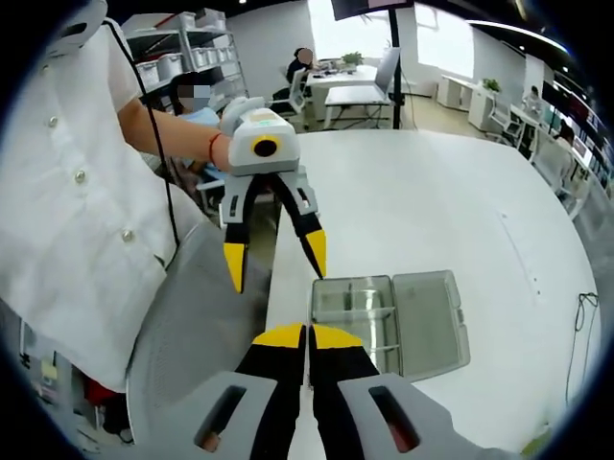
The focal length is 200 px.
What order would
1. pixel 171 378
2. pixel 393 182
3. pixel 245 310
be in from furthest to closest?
pixel 393 182, pixel 245 310, pixel 171 378

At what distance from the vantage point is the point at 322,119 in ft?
8.331

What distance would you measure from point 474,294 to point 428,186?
29.7 centimetres

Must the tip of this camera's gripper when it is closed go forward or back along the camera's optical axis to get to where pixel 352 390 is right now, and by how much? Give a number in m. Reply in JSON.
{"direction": "back", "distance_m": 0.075}

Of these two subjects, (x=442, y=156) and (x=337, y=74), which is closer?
(x=442, y=156)

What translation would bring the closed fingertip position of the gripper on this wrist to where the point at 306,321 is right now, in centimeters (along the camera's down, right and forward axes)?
(7.4, -0.6, 17.1)

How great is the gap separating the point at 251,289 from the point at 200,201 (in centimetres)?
96.4

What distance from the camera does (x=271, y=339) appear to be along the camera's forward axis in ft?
0.278

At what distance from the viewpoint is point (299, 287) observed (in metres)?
0.336

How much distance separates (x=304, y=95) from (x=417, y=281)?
314.5 centimetres

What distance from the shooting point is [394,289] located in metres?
0.264

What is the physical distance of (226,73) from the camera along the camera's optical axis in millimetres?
2187

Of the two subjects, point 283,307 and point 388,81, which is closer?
point 283,307

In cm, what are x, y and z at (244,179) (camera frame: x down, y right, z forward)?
(-6.0, -7.0, 21.1)

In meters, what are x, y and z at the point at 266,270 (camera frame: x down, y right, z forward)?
(0.066, -0.076, 0.361)

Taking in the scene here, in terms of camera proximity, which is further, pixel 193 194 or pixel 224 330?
pixel 193 194

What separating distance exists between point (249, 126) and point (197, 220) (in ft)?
0.563

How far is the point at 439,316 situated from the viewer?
240 mm

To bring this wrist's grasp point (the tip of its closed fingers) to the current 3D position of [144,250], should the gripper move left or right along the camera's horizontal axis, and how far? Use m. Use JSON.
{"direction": "left", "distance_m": 0.176}

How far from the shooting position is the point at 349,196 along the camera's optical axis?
17.97 inches

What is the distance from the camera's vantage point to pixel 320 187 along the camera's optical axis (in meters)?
0.492

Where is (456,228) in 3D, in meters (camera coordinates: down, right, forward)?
(-0.013, 0.322, 0.356)

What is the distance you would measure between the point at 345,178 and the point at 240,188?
0.354m

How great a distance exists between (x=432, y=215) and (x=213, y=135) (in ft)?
1.474

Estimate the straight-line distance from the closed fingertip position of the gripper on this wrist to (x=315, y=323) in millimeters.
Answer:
143

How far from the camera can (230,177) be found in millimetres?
210

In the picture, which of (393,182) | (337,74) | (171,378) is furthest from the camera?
(337,74)
